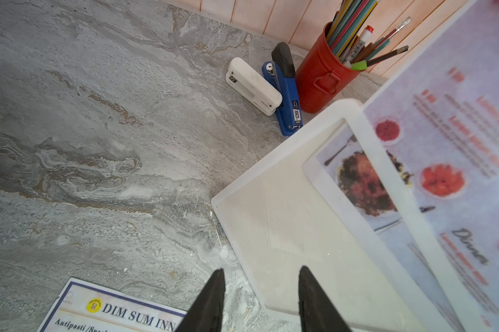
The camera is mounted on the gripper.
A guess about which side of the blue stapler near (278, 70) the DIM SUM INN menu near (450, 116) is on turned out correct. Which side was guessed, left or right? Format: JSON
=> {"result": "right"}
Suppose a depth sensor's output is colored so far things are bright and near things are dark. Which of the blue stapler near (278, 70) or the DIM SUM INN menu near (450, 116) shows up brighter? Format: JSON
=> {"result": "the blue stapler"}
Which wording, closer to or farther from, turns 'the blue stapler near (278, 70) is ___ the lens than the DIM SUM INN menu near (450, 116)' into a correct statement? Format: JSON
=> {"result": "farther from"}
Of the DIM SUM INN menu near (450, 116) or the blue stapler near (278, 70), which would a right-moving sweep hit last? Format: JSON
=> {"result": "the DIM SUM INN menu"}
